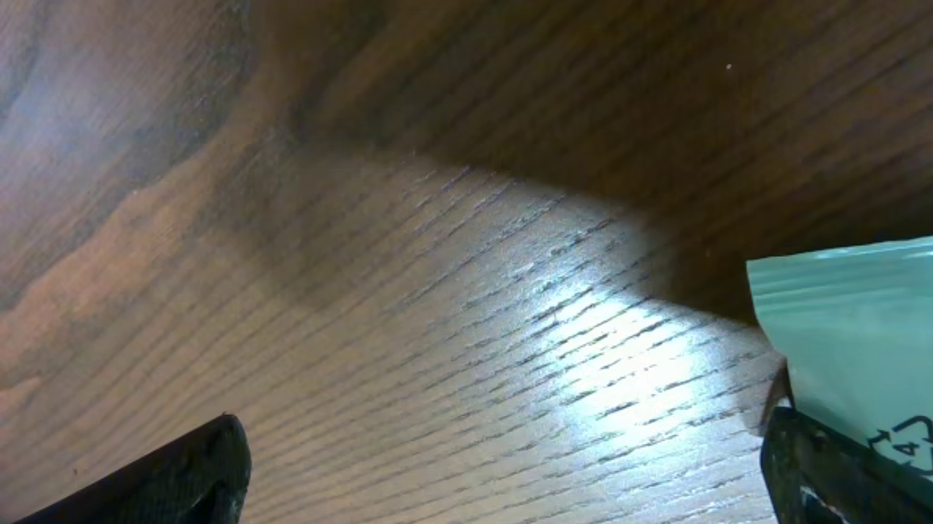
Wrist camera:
Measured left/right from the fingertips, the pale green pouch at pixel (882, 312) sits 59 millimeters to the right.
